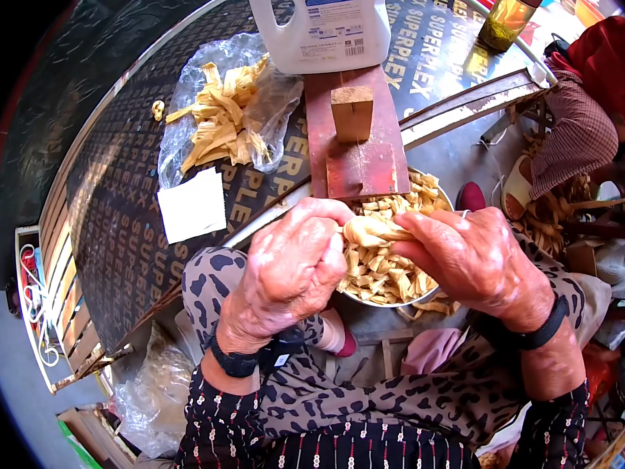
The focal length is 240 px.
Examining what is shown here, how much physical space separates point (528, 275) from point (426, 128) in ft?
0.809

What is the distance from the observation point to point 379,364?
2.138 ft

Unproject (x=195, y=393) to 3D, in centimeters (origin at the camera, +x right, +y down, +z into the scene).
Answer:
(-15.5, 19.1, 22.6)

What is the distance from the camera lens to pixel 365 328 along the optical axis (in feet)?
2.159

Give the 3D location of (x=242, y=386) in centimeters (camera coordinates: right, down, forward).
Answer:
(-8.3, 16.4, 22.1)

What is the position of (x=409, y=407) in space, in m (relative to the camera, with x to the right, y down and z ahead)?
(0.129, 0.242, 0.252)

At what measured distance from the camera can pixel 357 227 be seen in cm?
16.3

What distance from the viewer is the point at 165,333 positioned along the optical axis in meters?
0.807

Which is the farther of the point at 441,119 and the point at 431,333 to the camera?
the point at 431,333

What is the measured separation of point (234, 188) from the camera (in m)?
0.327

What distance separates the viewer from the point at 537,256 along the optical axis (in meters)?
0.244

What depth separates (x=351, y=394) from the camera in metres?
0.293

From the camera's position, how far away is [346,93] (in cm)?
19.4

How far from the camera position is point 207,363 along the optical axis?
21.8 cm

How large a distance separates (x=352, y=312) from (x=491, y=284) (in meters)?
0.575

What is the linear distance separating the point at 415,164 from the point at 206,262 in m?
0.630

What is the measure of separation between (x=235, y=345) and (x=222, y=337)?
0.048 feet

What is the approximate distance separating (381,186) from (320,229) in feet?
0.478

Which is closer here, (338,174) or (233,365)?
(233,365)

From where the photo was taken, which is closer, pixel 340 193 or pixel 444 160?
pixel 340 193

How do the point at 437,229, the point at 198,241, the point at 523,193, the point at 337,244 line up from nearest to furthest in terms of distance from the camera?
the point at 437,229, the point at 337,244, the point at 198,241, the point at 523,193

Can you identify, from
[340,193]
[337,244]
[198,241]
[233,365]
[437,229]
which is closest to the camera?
[437,229]

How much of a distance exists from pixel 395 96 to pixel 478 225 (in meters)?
0.252
